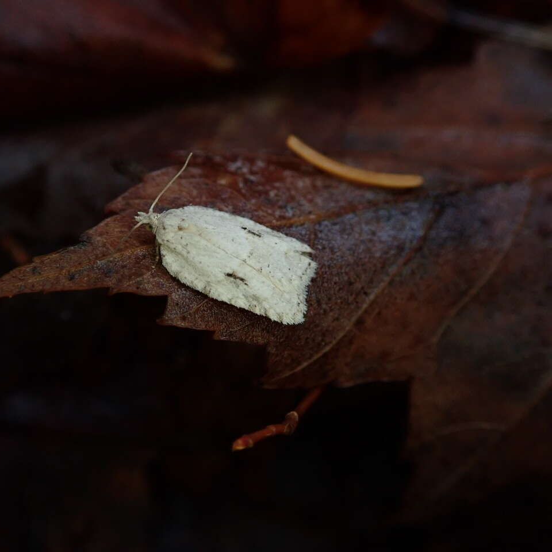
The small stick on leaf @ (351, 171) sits 6 cm from the camera.
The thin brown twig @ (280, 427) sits 5 cm from the camera.
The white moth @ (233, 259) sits 5 cm from the camera.
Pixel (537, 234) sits 6 cm from the camera.
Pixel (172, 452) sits 7 cm from the camera.
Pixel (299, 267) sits 5 cm from the camera.
